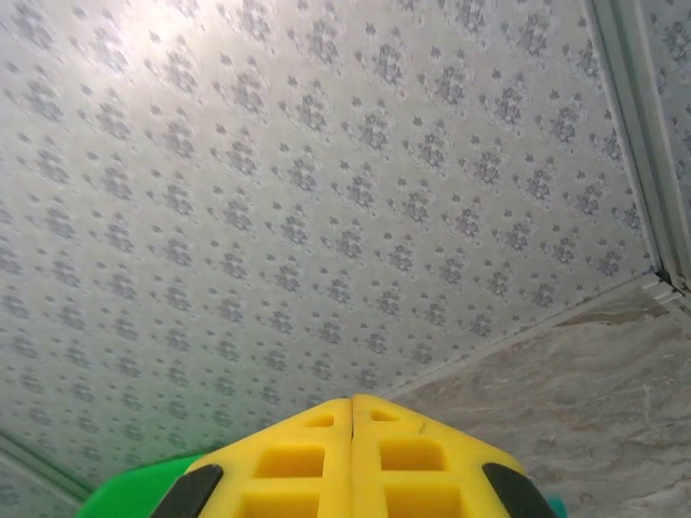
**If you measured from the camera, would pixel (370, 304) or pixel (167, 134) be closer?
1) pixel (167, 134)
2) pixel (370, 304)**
1) pixel (167, 134)

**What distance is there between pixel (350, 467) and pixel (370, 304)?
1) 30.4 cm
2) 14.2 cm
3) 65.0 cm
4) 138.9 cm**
3) 65.0 cm

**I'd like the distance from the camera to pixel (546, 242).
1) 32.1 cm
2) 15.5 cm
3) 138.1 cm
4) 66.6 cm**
4) 66.6 cm

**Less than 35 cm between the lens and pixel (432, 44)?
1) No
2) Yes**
1) No

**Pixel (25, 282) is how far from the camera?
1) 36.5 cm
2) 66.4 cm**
2) 66.4 cm

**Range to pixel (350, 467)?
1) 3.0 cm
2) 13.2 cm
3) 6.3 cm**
3) 6.3 cm

